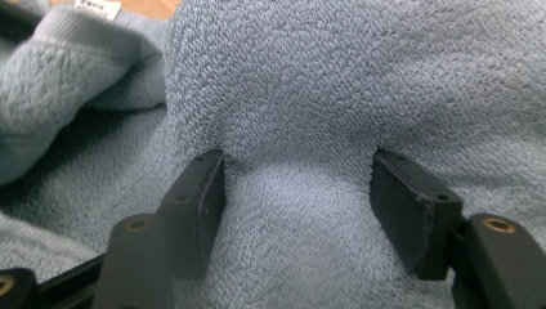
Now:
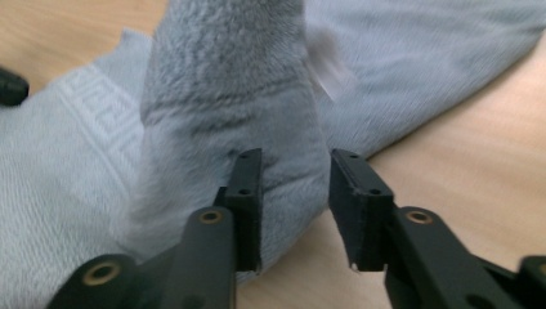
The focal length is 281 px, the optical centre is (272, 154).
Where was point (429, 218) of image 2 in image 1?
on the gripper
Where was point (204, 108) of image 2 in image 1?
moved
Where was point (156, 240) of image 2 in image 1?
out of view
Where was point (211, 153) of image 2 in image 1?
moved
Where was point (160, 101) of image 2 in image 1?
moved
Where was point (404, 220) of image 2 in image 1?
on the gripper
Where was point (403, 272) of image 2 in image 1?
on the gripper
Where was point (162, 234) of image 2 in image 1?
out of view
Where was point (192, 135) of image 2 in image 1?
moved
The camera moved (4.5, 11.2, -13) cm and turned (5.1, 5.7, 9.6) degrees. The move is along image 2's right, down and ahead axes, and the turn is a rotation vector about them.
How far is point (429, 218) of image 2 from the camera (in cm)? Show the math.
Same point in image 1: it moves with the camera, so can't triangulate
Depth by eye ≈ 6.8 cm
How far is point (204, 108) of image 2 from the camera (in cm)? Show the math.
Same point in image 1: it moved, so can't triangulate
Depth by eye ≈ 9.3 cm
